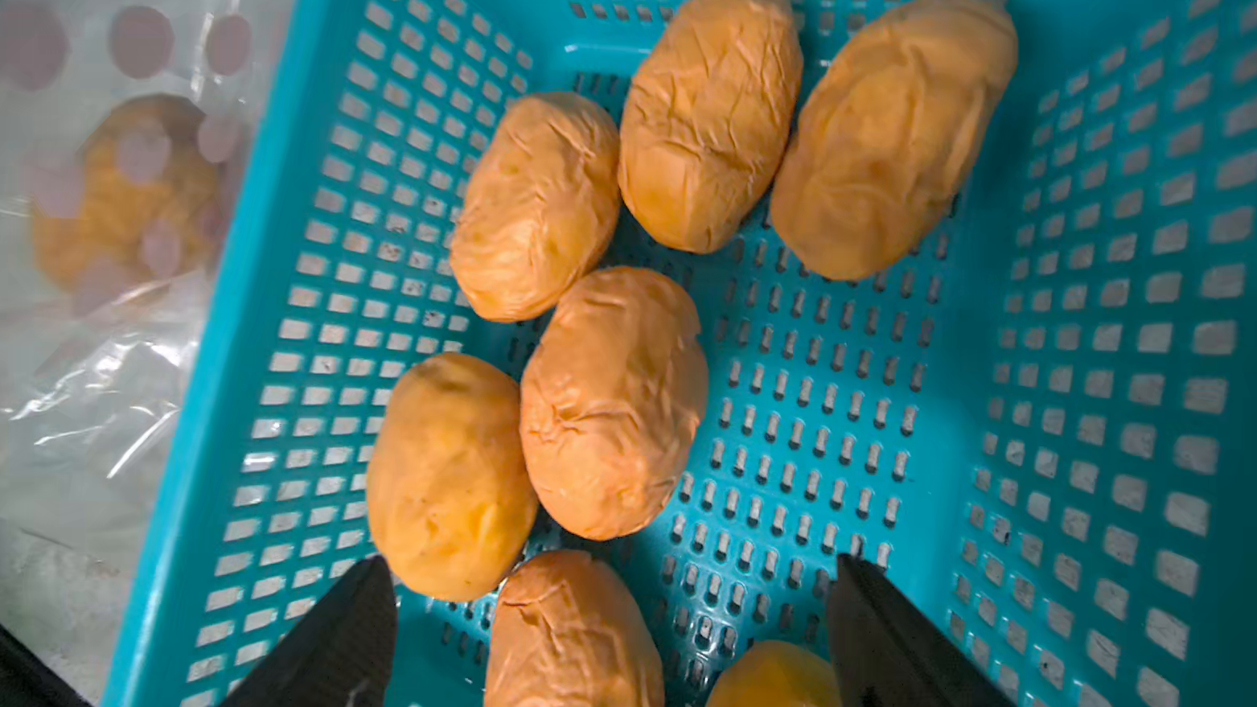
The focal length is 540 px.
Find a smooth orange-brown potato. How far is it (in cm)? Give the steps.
Location: (576, 672)
Edges: (489, 661), (660, 661)
Span in the image = 660 - 489 = 171 px
Physical span: about 5.8 cm
Distance from the camera = focal length * physical span / span in the image = 540 * 5.8 / 171 = 18.3 cm
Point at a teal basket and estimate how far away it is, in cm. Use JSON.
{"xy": [1058, 417], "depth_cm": 14.2}
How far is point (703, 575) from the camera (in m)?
0.21
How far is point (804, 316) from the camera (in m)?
0.21
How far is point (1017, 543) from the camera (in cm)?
14.8
